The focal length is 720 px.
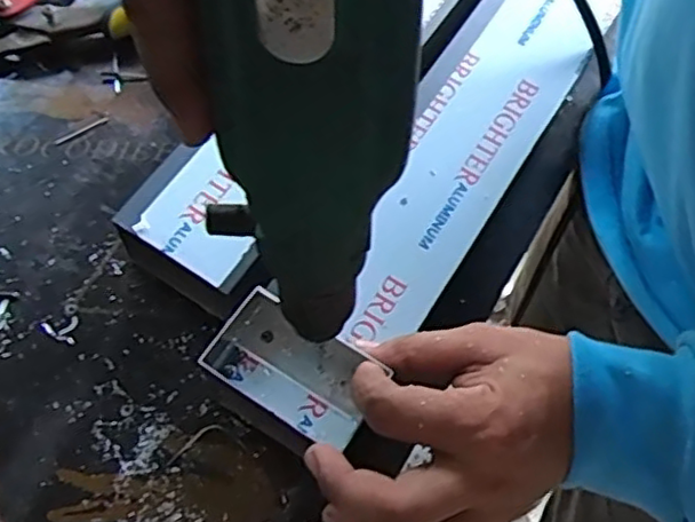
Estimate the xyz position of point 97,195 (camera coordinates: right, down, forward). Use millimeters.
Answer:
(-151, -40, 437)

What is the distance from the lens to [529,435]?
11.27 inches

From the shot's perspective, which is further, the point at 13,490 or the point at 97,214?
the point at 97,214

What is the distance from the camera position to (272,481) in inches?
14.50

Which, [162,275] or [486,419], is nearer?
[486,419]

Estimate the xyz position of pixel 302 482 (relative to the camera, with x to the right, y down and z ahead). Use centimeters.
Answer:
(-2.3, 11.3, 36.9)

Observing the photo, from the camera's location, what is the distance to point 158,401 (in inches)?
15.16

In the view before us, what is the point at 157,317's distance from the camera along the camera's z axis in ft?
1.327

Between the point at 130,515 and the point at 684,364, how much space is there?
268 mm

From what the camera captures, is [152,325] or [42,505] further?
[152,325]

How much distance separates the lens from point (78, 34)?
0.476m

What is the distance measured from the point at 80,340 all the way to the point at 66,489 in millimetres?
79

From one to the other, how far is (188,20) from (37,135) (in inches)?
12.61

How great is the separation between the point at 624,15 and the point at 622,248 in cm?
12.9

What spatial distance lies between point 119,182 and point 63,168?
0.037 meters

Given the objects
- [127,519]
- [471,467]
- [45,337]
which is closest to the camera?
[471,467]

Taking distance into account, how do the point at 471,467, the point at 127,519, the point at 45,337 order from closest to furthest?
the point at 471,467, the point at 127,519, the point at 45,337

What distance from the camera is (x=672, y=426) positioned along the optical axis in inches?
11.43

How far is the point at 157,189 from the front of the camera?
384mm

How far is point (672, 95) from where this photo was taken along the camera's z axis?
0.293 metres

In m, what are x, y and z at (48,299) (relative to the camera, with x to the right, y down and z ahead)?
(-0.169, 0.022, 0.407)

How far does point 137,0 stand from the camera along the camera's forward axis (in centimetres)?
17.3
